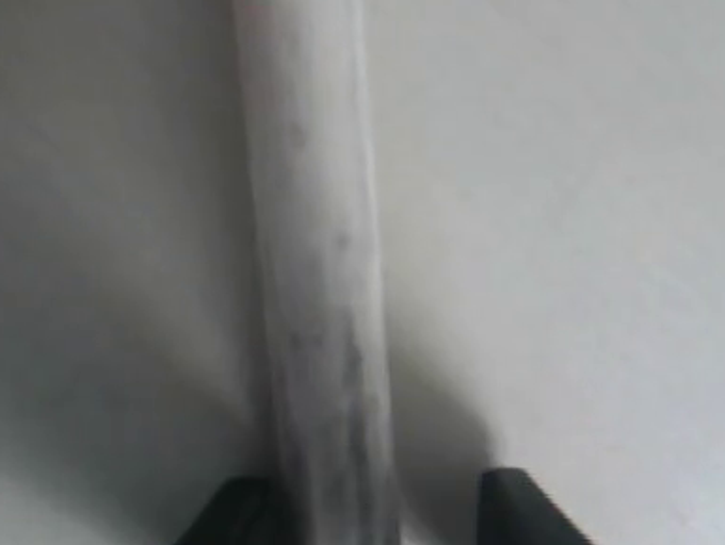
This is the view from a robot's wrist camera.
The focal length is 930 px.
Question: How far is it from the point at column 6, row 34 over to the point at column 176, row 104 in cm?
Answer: 1.9

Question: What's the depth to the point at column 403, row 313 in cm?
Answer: 11.4

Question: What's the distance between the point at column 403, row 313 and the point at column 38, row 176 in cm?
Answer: 4.6

